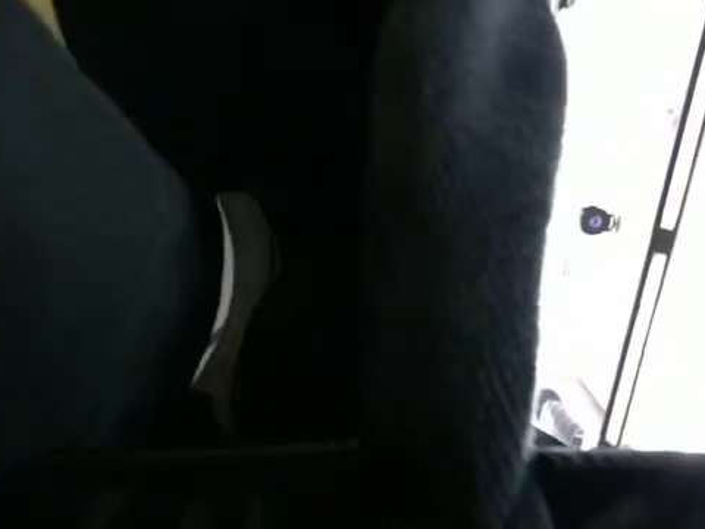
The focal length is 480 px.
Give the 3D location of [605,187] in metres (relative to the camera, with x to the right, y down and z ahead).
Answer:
(1.643, -0.500, 3.124)

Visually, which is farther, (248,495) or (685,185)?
(685,185)

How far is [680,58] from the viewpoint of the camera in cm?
276.3

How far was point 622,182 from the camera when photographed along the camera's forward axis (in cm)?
302.7

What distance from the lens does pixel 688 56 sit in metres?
2.729

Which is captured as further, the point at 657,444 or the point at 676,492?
the point at 657,444

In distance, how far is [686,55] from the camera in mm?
2736

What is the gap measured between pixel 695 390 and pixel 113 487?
3.165 metres

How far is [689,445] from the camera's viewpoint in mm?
2526

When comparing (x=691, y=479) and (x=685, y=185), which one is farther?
(x=685, y=185)

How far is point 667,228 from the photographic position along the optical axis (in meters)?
2.768

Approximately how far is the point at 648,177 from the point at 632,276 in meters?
0.606

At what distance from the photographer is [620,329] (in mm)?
2982

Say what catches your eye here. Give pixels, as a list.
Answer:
- bunched cloth (453, 221)

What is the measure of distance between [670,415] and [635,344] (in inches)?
16.50

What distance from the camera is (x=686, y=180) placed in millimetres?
2706

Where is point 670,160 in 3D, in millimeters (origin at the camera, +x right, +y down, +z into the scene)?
(1834, -597, 2781)

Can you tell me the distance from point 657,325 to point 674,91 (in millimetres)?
1350
